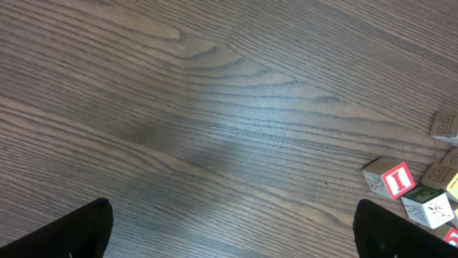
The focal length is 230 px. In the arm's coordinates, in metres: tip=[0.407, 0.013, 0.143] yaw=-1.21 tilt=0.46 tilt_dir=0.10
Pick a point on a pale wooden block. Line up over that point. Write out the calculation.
Pale wooden block: pixel (387, 173)
Going straight down, the gripper lands at: (210, 160)
Gap right in the picture ≈ 0.179 m
Gap up in the picture ≈ -0.009 m
Picture right, in the arm's axes = (cos(yaw), sin(yaw)) = (cos(-1.21), sin(-1.21)) = (0.353, -0.936)
Picture up, in the arm's axes = (-sin(yaw), cos(yaw)) = (0.936, 0.353)
Move = gap right × picture right + gap up × picture up = 0.179 × (0.353, -0.936) + (-0.009) × (0.936, 0.353) = (0.055, -0.171) m
Target = tip + move = (0.407, 0.013) + (0.055, -0.171) = (0.462, -0.158) m
Length of the move = √(0.055² + (-0.171)²) = 0.180 m
Lined up before moving (within 0.02 m)? 0.180 ≥ 0.02, so no
